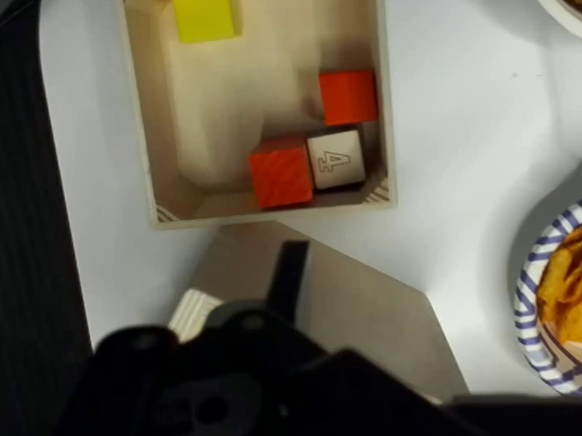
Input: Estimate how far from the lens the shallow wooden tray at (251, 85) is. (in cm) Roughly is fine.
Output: 37 cm
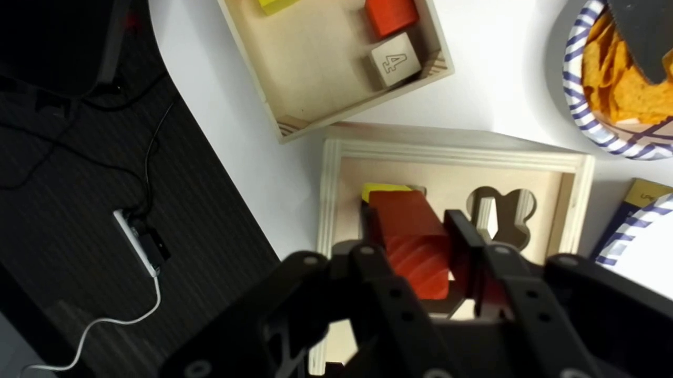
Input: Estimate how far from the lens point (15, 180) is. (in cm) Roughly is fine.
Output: 118 cm
